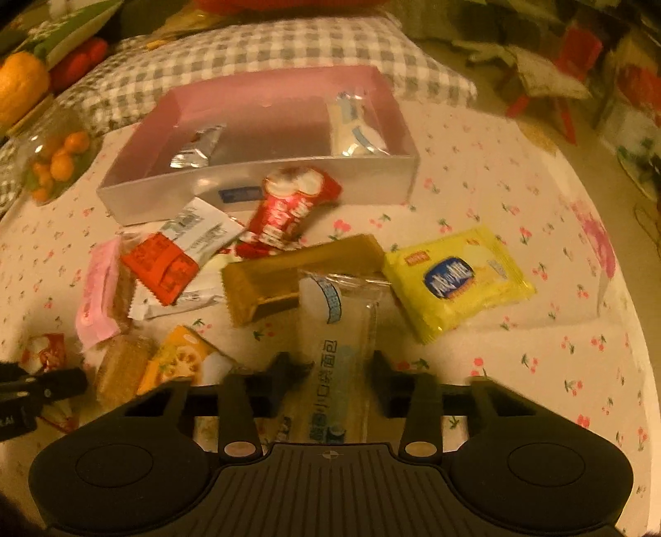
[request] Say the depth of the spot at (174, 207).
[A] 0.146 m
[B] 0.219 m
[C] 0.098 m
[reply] B
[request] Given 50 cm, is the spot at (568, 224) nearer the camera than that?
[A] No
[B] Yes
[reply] B
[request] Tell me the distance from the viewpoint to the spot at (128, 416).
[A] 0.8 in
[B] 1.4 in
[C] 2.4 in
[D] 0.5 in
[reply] C
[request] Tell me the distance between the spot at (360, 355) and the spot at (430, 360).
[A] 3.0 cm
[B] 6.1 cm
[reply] B
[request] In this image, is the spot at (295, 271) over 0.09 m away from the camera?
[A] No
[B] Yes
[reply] B
